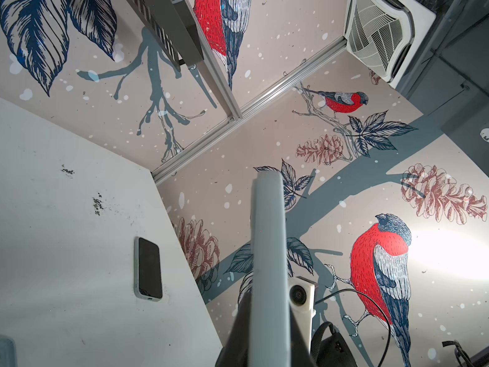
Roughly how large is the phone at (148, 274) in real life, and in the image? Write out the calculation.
Actual span ≈ 14.6 cm
Edges: (148, 240), (148, 300)
Span in the image = 300 − 240 = 60 px
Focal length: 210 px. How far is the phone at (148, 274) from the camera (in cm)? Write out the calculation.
Depth = focal length × actual span / span in the image = 210 × 14.6 / 60 = 51.1 cm
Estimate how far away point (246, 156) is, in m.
0.830
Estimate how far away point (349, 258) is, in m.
0.660
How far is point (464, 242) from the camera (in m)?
0.612
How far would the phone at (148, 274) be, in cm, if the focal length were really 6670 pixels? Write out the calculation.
Depth = focal length × actual span / span in the image = 6670 × 14.6 / 60 = 1623.0 cm
